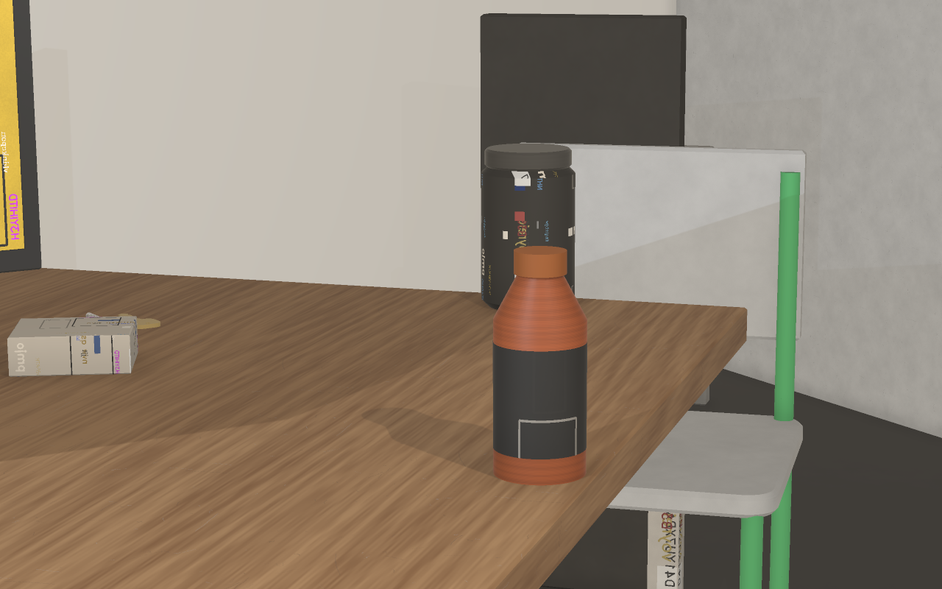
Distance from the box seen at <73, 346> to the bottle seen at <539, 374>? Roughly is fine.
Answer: 0.4 m
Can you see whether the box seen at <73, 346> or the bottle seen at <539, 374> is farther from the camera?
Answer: the box
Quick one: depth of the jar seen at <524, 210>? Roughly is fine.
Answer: 1.5 m
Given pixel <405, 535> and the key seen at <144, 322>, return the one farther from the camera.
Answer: the key seen at <144, 322>
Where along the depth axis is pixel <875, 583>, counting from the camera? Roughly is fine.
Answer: 3.5 m
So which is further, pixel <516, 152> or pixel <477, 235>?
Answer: pixel <477, 235>
